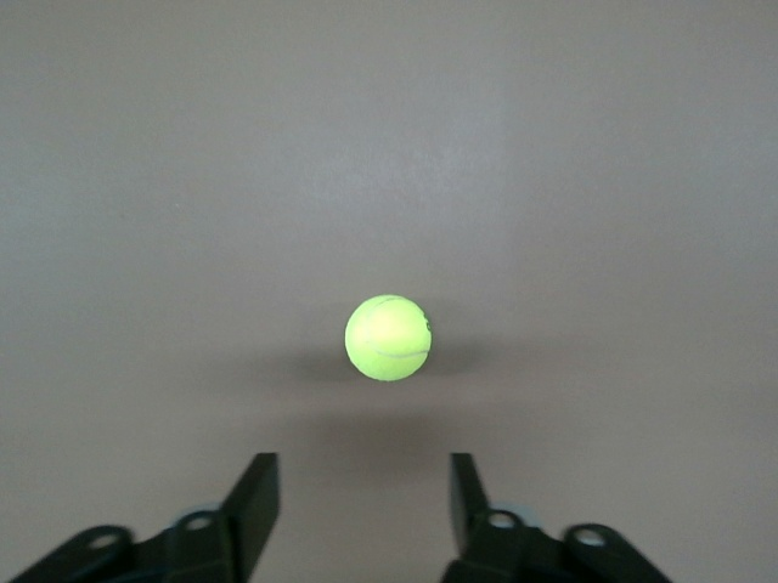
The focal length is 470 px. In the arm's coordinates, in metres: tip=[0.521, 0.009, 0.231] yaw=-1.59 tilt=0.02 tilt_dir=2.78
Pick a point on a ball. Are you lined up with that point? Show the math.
Ball: at (389, 338)
Spot straight below the gripper: (381, 351)
Offset right in the image ≈ 0.007 m
Offset up in the image ≈ 0.010 m
Image right, in the arm's axes = (cos(yaw), sin(yaw)) = (cos(-1.59), sin(-1.59)) = (-0.019, -1.000)
Image up, in the arm's axes = (-sin(yaw), cos(yaw)) = (1.000, -0.019)
Move = offset right * image right + offset up * image up = 0.007 * (-0.019, -1.000) + 0.010 * (1.000, -0.019) = (0.010, -0.007) m
Target = tip + move = (0.521, 0.009) + (0.010, -0.007) = (0.531, 0.002) m
Length of the move = sqrt(0.010^2 + (-0.007)^2) = 0.012 m
Lined up (within 0.02 m)? 0.012 < 0.02, so yes
